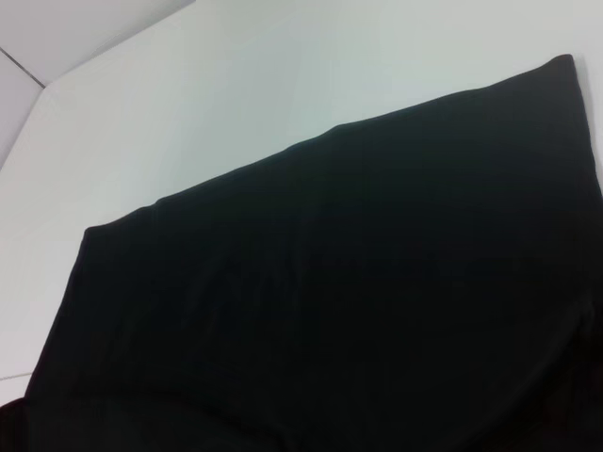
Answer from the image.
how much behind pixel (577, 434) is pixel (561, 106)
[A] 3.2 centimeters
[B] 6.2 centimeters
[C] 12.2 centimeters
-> C
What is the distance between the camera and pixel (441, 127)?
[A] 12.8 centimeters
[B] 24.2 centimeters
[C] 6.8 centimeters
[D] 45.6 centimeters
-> D
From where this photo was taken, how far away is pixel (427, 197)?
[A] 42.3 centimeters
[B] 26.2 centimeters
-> A
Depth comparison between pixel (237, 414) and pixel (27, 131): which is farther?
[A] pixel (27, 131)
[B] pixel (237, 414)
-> A
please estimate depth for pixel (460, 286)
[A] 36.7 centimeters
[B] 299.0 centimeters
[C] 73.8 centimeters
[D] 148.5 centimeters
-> A
